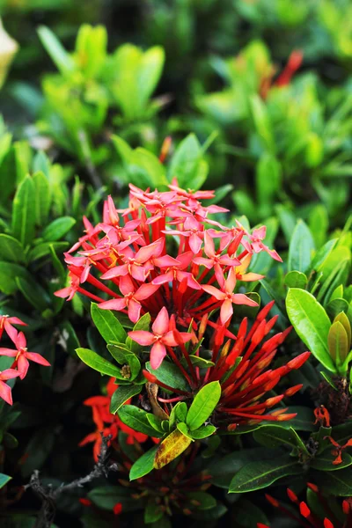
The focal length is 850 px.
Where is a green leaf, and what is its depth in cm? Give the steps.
Location: (310, 324)
Edges: (293, 288), (332, 371)
Size in the image = √((332 − 293)² + (371 − 288)²) = 92 px
Real size ≈ 3.0 cm
Distance = focal length × real size ÷ size in the image = 850 × 3.0 ÷ 92 = 27.7 cm
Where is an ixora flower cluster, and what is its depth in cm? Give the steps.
Location: (179, 319)
Edges: (132, 187), (214, 429)
Size in the image = √((214 − 132)² + (429 − 187)²) = 256 px
Real size ≈ 8.2 cm
Distance = focal length × real size ÷ size in the image = 850 × 8.2 ÷ 256 = 27.2 cm
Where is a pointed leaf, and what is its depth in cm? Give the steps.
Location: (264, 473)
Edges: (230, 486), (297, 462)
Size in the image = √((297 − 230)² + (486 − 462)²) = 71 px
Real size ≈ 2.4 cm
Distance = focal length × real size ÷ size in the image = 850 × 2.4 ÷ 71 = 28.7 cm
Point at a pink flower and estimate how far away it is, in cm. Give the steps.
Location: (158, 338)
Edges: (150, 365), (169, 319)
Size in the image = √((169 − 150)² + (365 − 319)²) = 50 px
Real size ≈ 1.5 cm
Distance = focal length × real size ÷ size in the image = 850 × 1.5 ÷ 50 = 25.5 cm
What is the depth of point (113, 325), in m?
0.274
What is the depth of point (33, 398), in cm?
32.6
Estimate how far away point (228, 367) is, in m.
0.269
